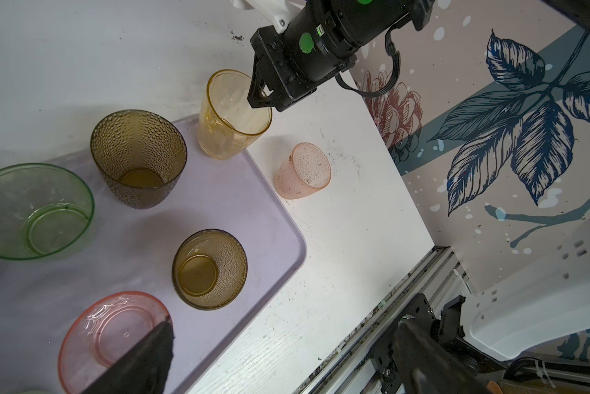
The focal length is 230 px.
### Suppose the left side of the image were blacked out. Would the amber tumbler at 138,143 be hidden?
yes

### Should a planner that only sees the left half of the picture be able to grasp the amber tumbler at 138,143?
yes

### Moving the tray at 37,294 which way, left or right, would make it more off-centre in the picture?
left

